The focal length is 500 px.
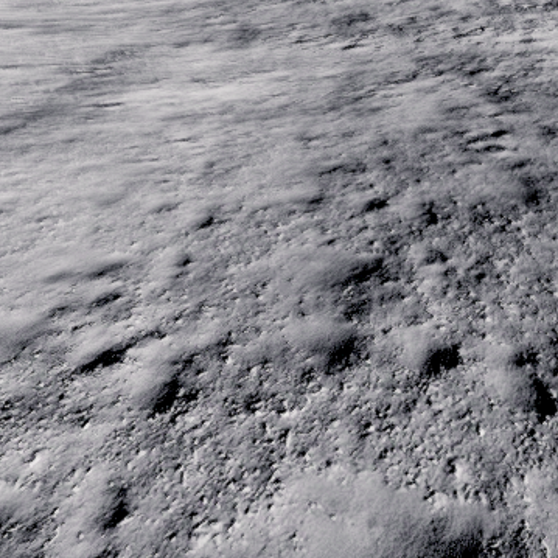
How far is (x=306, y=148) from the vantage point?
40.4ft

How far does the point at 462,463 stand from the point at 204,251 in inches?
193

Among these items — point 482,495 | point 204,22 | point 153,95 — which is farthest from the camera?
point 204,22

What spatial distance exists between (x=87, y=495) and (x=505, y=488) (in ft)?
12.6

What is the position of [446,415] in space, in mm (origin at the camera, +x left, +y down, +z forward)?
(-1742, 1378, 5730)

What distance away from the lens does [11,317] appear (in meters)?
6.81

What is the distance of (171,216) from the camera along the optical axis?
938 cm

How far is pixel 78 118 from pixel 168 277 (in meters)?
8.86

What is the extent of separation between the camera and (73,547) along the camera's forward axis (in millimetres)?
4549

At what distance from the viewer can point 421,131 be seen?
13.2 meters

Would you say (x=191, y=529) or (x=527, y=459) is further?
(x=527, y=459)

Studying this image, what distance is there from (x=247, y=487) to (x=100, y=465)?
149 centimetres

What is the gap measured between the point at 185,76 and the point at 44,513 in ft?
56.2

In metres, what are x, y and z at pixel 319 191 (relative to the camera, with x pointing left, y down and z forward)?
(-0.81, -1.86, 10.26)

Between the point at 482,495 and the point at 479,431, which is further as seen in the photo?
the point at 479,431

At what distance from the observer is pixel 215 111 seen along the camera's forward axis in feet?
49.2

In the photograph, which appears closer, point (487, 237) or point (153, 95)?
point (487, 237)

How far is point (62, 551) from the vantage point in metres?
4.52

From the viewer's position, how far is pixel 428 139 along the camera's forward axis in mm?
12662

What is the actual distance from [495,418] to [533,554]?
133 centimetres

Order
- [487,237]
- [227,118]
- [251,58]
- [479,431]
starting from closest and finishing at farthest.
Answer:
[479,431] < [487,237] < [227,118] < [251,58]

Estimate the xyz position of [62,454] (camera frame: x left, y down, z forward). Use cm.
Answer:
(222, 174, 523)

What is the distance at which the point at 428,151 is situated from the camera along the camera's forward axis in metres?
12.0
